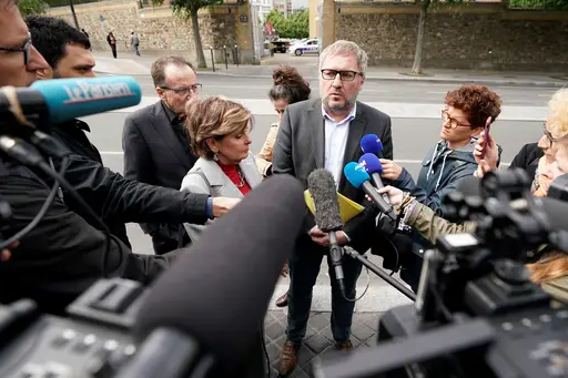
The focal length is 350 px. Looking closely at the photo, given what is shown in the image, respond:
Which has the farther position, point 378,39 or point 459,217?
point 378,39

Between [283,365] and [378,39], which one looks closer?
[283,365]

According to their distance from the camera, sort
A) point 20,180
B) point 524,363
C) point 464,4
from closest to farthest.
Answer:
point 524,363 → point 20,180 → point 464,4

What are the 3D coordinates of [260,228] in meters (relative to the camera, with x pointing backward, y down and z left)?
(-0.65, 0.07, 0.04)

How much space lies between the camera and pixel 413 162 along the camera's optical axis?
5.65 meters

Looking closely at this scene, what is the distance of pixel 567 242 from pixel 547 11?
24.3m

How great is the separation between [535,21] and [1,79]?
24348mm

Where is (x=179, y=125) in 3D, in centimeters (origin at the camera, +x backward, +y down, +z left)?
(-267, -47, 77)

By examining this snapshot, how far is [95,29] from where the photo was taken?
29189mm

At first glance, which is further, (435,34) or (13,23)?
(435,34)

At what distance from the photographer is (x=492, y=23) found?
18751mm

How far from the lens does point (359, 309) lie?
9.19 feet

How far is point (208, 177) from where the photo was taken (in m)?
2.07

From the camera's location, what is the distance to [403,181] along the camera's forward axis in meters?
2.08

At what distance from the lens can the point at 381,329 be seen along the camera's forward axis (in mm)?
771

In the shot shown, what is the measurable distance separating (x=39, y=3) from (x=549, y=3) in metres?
22.7

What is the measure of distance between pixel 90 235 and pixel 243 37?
22.4m

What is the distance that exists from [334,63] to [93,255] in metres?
1.78

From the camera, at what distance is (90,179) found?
1748 mm

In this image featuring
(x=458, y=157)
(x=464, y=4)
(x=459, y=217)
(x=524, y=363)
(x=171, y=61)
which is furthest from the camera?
(x=464, y=4)

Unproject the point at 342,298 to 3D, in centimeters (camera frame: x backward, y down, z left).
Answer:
(-232, 73, -39)

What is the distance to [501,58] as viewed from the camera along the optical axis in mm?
19333

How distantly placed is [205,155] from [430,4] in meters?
19.4
